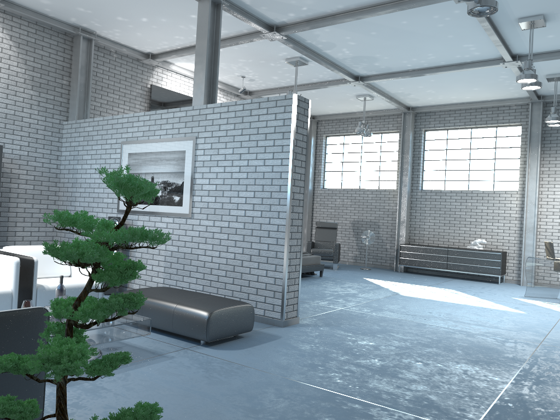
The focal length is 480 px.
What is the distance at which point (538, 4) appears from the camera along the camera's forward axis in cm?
604

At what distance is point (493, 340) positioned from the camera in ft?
16.7

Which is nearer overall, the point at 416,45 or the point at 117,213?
the point at 117,213

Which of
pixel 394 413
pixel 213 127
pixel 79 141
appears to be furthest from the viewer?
pixel 79 141

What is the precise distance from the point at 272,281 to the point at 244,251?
503 mm

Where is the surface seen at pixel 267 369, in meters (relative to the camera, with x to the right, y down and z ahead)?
(-0.10, 1.23, 3.73)

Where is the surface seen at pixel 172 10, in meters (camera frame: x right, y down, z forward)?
(-1.52, -2.82, 6.87)

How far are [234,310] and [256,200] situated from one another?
1433 millimetres

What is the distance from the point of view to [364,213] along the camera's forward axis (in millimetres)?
12645

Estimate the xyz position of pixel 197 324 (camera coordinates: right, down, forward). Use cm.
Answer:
(-72, 99, 423)

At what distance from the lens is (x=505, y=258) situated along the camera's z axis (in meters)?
10.5

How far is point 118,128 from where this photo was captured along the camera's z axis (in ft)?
22.9

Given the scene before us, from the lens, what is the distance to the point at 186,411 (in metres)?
2.86

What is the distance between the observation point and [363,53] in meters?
8.17

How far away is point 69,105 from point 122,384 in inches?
234

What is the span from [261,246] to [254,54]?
14.7 ft

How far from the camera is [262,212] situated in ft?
17.7

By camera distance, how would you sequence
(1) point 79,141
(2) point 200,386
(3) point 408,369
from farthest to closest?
(1) point 79,141, (3) point 408,369, (2) point 200,386

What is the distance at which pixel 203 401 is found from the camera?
3035 mm

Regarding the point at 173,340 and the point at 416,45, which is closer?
the point at 173,340

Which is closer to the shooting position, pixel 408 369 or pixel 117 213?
pixel 408 369

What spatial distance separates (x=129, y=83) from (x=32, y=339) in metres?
7.20

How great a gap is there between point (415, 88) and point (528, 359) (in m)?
6.93
